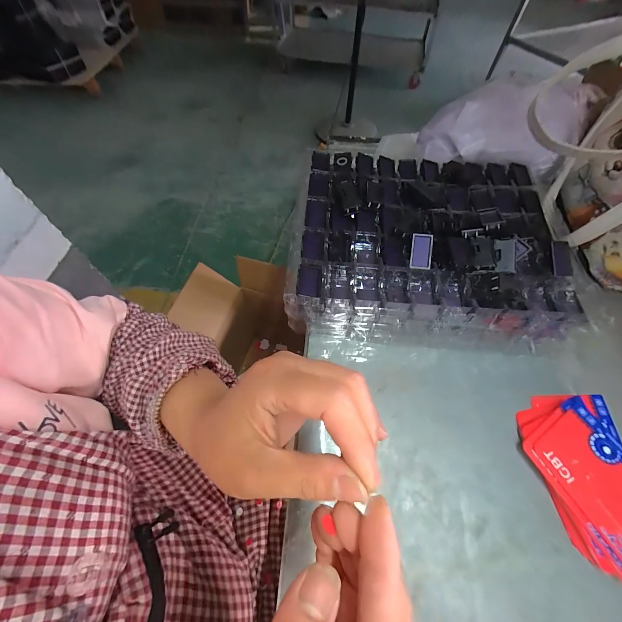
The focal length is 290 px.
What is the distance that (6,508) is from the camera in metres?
0.159

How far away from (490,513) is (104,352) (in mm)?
397

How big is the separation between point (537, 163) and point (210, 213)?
1.520 meters

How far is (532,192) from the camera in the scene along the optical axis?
1.353 feet

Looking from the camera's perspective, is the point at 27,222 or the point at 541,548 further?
the point at 27,222

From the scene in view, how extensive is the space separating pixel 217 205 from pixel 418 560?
1.774 m

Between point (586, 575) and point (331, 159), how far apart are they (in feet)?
1.821

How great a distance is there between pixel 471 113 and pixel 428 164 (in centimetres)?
10.7

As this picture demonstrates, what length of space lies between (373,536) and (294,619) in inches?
1.62

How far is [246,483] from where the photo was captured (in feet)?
0.472

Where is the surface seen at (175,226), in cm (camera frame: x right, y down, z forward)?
(-75.8, -47.4, 160.1)

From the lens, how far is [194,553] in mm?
300

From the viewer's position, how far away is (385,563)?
4.52 inches

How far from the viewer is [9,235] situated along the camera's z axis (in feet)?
1.566

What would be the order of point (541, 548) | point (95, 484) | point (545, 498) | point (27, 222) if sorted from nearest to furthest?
point (95, 484), point (541, 548), point (545, 498), point (27, 222)

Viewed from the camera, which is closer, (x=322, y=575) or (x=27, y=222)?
(x=322, y=575)

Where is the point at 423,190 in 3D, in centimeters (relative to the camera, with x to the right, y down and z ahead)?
(15.7, -16.8, 40.0)

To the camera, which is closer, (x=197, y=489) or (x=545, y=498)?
(x=545, y=498)

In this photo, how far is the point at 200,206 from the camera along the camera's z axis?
1661 mm

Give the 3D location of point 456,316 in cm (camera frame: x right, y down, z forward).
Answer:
(16.3, 0.6, 32.1)

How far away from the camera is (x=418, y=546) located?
264 mm

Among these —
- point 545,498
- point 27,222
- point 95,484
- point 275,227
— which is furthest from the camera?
point 275,227

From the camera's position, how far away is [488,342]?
356 millimetres
